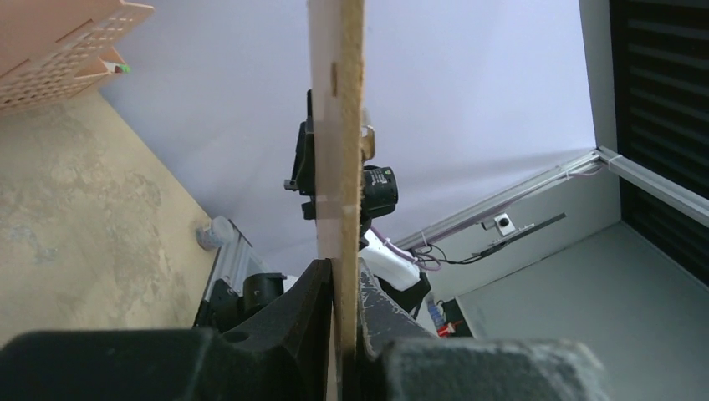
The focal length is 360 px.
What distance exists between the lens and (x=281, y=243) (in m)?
0.954

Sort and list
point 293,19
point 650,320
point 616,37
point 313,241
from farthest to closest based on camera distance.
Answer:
point 650,320
point 616,37
point 313,241
point 293,19

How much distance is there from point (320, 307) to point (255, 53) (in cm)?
71.1

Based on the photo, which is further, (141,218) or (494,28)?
(494,28)

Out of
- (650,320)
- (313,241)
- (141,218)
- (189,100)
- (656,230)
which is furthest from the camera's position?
(656,230)

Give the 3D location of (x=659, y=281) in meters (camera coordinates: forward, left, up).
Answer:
(3.236, -2.728, -0.710)

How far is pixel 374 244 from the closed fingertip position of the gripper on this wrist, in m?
0.489

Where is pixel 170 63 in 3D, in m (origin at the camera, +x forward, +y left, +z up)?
(0.698, 0.372, 0.275)

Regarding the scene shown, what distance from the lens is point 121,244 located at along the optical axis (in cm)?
55.9

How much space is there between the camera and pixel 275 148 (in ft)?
2.671

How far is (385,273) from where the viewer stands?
0.660 m

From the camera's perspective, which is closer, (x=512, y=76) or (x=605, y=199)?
(x=512, y=76)

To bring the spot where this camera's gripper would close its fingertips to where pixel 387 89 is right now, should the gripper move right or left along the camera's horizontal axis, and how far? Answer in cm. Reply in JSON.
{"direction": "right", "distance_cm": 6.6}

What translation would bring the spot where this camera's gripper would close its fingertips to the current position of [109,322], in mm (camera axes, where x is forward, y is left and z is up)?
(330, 329, -134)

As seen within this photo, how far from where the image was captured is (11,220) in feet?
1.384

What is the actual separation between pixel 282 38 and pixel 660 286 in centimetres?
396.3

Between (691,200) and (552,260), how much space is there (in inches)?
126.72

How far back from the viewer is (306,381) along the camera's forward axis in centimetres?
8.6

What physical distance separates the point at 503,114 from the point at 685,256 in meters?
3.580

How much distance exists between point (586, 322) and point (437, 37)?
346.9 cm

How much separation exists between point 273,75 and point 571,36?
0.642m

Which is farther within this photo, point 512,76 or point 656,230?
point 656,230

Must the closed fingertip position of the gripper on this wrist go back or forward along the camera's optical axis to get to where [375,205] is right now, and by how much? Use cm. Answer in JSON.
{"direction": "forward", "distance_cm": 36.0}

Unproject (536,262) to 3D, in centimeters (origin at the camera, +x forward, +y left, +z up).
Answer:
(373.9, -184.6, -61.4)

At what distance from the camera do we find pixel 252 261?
0.920 metres

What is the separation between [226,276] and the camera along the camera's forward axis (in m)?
0.779

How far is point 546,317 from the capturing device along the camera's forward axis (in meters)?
3.393
